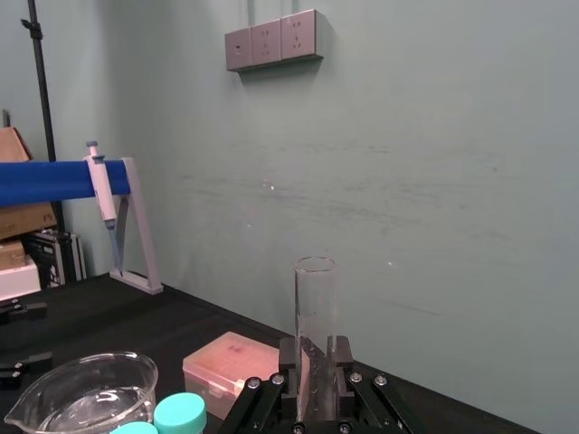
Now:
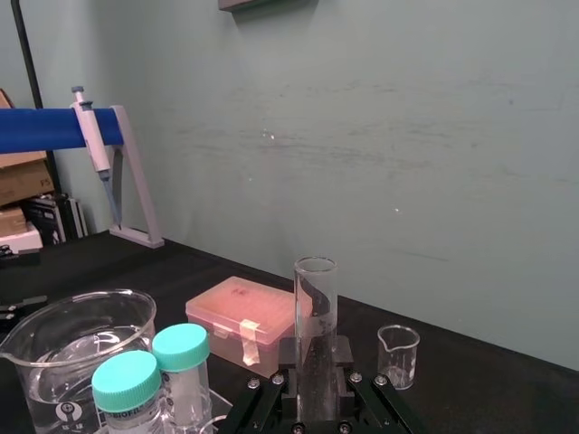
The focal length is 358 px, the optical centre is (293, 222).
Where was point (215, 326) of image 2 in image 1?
[211, 385]
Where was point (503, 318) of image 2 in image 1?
[493, 375]
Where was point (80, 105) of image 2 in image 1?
[93, 159]
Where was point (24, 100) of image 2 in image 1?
[35, 138]
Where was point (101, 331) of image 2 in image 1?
[104, 390]
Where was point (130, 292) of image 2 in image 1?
[135, 355]
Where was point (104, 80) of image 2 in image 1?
[114, 125]
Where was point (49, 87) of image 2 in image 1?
[60, 127]
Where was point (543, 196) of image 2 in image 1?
[527, 258]
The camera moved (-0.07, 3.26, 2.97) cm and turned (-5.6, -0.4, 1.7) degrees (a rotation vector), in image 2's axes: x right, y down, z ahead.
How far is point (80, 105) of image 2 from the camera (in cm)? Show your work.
Match in image 1: (93, 159)
Lens distortion: small
Without the rotation = (93, 159) rotated by (5.6, 0.4, -1.7) degrees = (90, 129)
Parallax in y = 129 - 105 = 24 px
Pixels from centre = 129 - 222 = -93 px
Depth = (focal length * move down - pixels from centre * move ahead) / parallax = (358 * 3.26 - (-93) * 2.97) / 24 = (1167.08 - (-276.21)) / 24 = 1443.29 / 24 = 60.1 cm
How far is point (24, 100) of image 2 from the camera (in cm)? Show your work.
Match in image 1: (35, 138)
Lens distortion: small
Without the rotation = (35, 138) rotated by (5.6, 0.4, -1.7) degrees = (29, 109)
Parallax in y = 109 - 100 = 9 px, too small to triangulate
Estimated depth ~ 172.9 cm
